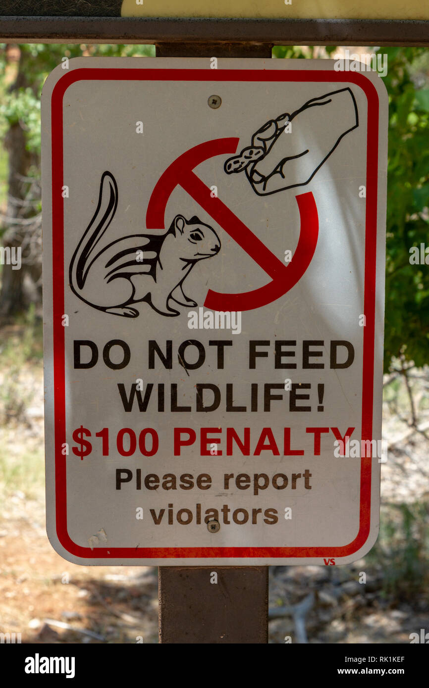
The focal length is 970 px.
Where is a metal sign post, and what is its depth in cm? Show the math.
Position in the image: (214, 588)
Opposite edges: (214, 43), (214, 642)
Span in the image = 642 - 43 = 599 px
True span ~ 54.0 cm
Distance = focal length * true span / span in the image = 970 * 54.0 / 599 = 87.4 cm
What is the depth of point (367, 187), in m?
0.85
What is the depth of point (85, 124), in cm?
83.9
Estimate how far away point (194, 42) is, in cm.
83.2
